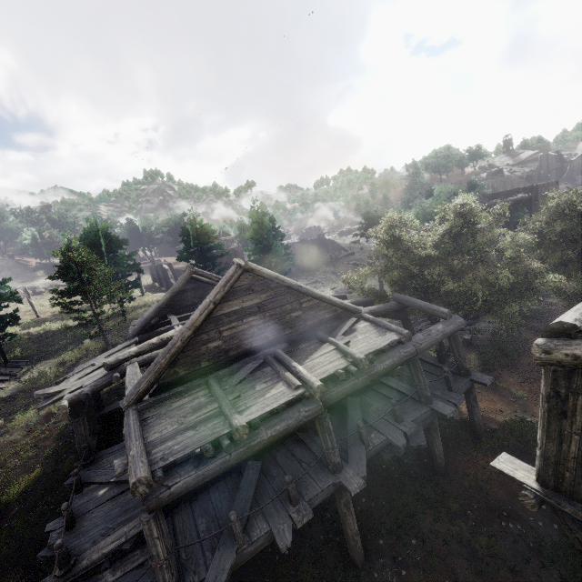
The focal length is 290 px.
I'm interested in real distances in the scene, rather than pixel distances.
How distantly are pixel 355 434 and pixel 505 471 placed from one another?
4.54 meters

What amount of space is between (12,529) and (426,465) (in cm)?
1593

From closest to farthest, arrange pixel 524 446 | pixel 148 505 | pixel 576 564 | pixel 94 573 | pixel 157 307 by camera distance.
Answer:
pixel 148 505
pixel 94 573
pixel 576 564
pixel 524 446
pixel 157 307

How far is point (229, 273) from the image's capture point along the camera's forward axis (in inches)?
359

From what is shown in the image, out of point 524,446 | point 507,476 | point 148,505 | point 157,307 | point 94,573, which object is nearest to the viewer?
point 507,476

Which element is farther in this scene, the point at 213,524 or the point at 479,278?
the point at 479,278

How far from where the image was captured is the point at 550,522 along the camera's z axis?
8883 mm

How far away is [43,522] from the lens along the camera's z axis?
11148 mm

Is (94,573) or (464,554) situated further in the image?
(464,554)

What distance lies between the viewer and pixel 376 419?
32.7 ft

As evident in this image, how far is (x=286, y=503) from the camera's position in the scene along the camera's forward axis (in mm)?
7664

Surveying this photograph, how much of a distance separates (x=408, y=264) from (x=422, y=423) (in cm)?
665

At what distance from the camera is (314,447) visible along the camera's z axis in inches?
363

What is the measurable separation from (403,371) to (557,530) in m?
6.25

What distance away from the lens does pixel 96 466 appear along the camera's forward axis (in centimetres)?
1088

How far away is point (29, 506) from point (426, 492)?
15590 millimetres

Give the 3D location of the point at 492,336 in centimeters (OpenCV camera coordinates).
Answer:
(1318, 301, 1905)

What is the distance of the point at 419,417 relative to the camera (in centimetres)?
988

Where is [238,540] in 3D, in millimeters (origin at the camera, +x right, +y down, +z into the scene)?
(-1223, 5837, 6805)

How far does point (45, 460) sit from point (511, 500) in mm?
19585

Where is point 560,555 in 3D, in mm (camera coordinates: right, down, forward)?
(7521, 7369, 8117)

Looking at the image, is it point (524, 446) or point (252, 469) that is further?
point (524, 446)

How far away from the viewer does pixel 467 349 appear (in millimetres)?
18250
